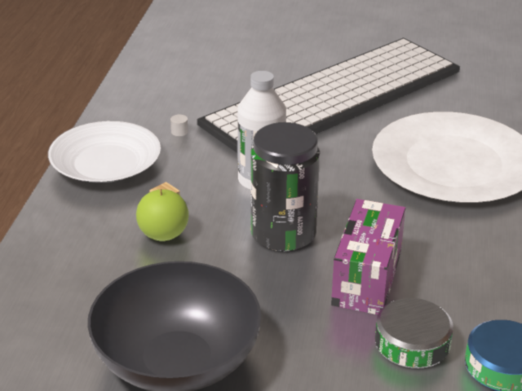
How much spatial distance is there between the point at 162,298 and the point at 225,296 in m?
0.074

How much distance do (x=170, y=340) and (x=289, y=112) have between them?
50.1cm

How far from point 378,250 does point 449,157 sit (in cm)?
33.6

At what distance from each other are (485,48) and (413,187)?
18.54 inches

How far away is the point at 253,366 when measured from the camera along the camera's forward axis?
1.141 meters

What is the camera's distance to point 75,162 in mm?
1464

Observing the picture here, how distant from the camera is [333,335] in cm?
118.4

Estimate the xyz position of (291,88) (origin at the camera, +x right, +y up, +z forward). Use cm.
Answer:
(4.8, 16.7, 161.5)

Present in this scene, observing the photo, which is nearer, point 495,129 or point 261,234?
point 261,234

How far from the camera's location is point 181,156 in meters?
1.485

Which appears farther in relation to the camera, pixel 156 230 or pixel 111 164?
pixel 111 164

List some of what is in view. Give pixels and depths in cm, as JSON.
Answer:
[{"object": "plate", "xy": [103, 151], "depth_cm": 148.7}, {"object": "cylinder", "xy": [179, 125], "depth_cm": 151.9}]

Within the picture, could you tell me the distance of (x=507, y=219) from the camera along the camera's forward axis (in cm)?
136.6

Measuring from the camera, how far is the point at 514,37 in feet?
5.899

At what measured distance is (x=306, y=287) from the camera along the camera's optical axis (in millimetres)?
1251

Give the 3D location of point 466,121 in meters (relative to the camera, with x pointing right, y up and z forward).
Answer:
(0.306, 0.110, 1.545)

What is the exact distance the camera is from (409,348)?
1122 mm

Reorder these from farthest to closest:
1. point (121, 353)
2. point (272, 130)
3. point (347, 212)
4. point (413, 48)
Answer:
point (413, 48)
point (347, 212)
point (272, 130)
point (121, 353)
